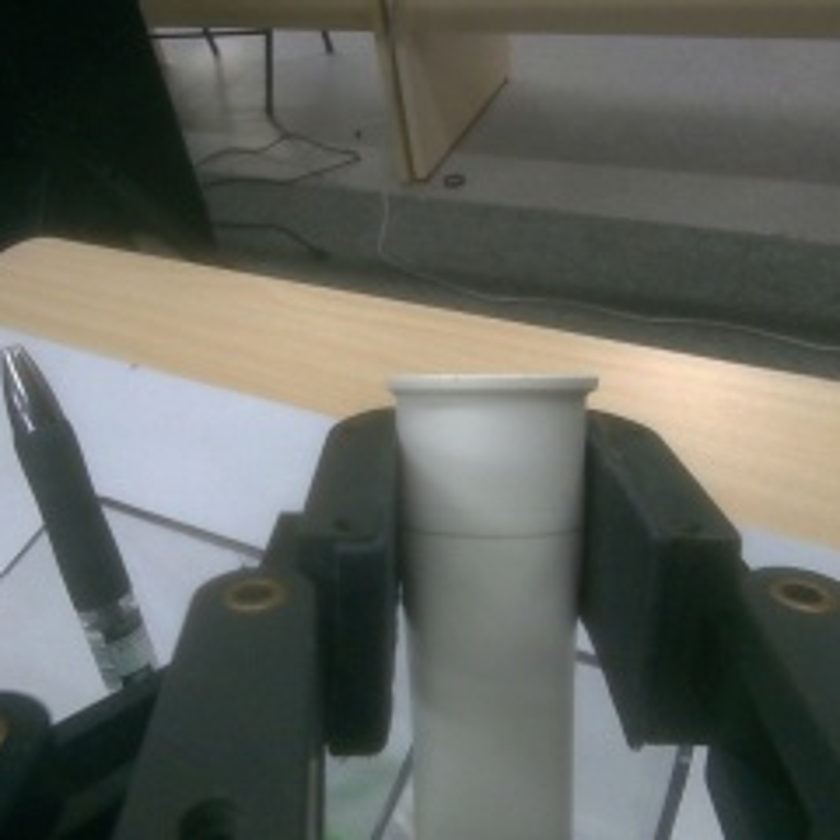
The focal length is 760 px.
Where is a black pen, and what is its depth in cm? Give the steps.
Pixel: (47, 446)
Opposite edges: (46, 524), (98, 504)
Span in pixels = sqrt((98 - 46)**2 + (524 - 504)**2) = 56 px
Physical span ~ 1.0 cm
Depth = focal length * physical span / span in pixels = 760 * 1.0 / 56 = 13.6 cm
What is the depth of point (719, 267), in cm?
141.3
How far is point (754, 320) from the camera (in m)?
1.311
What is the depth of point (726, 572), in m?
0.070
